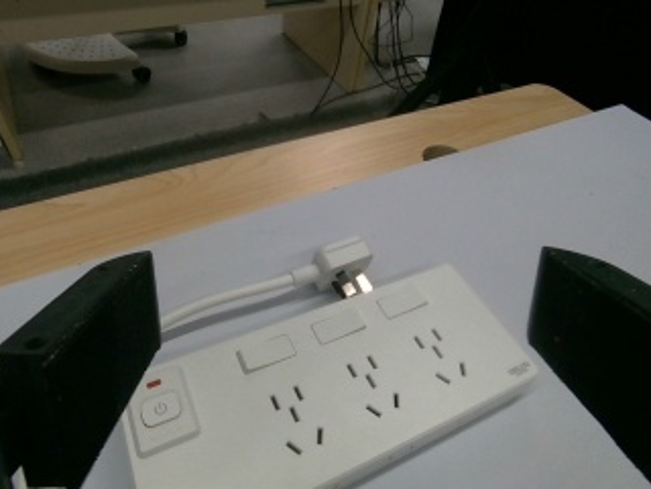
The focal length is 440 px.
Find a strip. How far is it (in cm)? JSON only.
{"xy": [434, 353], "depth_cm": 24.5}
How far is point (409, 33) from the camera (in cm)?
196.0
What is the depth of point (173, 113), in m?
1.55
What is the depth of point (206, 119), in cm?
154.3
